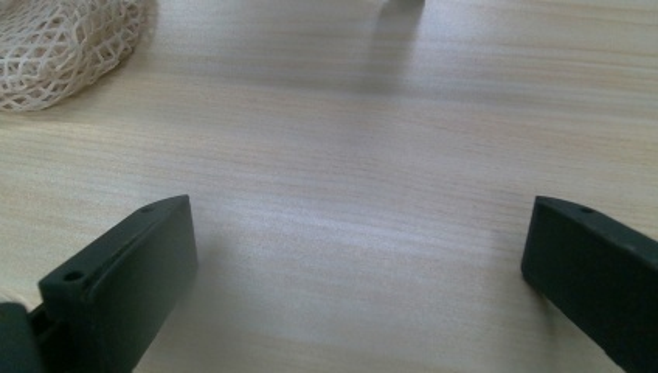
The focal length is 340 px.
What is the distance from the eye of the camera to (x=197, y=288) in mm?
95

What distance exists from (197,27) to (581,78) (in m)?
0.16

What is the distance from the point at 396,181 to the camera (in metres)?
0.11

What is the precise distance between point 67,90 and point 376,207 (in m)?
0.12

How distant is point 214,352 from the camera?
8.8 centimetres

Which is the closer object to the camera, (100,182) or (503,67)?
(100,182)

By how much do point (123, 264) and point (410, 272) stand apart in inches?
2.83

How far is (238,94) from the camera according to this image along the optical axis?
0.12m

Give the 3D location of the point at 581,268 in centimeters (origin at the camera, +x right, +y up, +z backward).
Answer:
(5.2, -1.7, -6.9)

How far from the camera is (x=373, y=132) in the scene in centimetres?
11.8

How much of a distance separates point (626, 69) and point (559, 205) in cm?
10.0

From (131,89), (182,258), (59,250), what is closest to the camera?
(182,258)

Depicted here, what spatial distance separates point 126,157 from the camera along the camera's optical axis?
0.11 meters

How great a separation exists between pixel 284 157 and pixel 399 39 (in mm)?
72

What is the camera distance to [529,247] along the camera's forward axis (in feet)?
0.27

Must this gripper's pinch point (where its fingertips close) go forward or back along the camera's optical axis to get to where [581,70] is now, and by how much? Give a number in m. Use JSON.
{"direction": "forward", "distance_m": 0.019}

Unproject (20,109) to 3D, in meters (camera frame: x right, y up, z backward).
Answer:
(-0.106, 0.026, -0.115)

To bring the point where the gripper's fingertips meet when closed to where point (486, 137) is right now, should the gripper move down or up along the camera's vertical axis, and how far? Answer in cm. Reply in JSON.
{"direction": "up", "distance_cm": 2.4}

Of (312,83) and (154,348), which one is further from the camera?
(312,83)

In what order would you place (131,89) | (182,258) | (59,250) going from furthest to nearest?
(131,89)
(59,250)
(182,258)

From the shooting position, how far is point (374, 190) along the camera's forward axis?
109 mm

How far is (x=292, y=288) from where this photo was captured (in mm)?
95

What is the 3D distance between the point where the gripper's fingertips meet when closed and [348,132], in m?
0.03

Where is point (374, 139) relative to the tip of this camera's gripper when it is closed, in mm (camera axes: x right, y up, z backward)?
(7, 23, -5)

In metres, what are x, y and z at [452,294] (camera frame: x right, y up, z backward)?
(0.035, -0.030, -0.095)

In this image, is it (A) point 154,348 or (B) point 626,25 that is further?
(B) point 626,25

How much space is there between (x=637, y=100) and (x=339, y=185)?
118 mm
